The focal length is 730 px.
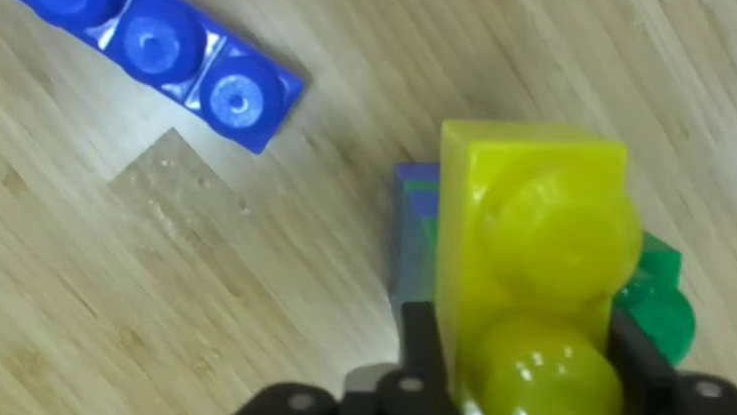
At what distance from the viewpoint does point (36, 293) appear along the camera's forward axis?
0.316 metres

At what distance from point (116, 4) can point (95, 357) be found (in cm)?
15.9

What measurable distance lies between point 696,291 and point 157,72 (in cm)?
24.9

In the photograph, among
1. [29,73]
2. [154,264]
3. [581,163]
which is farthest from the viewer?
[154,264]

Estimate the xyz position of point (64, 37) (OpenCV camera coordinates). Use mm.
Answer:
(-117, -65, 292)

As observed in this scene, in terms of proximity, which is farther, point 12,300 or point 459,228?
point 12,300

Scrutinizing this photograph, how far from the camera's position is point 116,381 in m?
0.327

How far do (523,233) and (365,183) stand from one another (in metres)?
0.174

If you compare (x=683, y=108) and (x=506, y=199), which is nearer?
(x=506, y=199)

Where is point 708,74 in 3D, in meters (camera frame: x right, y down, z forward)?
(0.142, -0.055, 0.308)

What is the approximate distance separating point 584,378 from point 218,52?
16.9cm

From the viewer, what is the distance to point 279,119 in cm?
26.1

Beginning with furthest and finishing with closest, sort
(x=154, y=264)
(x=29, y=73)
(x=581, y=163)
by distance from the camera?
(x=154, y=264) → (x=29, y=73) → (x=581, y=163)

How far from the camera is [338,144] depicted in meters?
0.307

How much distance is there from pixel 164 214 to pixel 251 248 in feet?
0.126

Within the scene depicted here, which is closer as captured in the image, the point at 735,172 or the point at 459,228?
the point at 459,228

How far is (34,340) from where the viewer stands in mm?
321

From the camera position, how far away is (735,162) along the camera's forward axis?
317 mm

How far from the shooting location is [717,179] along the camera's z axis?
31.8 cm

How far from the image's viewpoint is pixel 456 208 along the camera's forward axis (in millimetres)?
154

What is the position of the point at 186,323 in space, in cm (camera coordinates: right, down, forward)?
(-8.0, 5.1, 32.2)

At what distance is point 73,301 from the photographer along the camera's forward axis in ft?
1.043

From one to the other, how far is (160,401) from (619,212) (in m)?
0.253
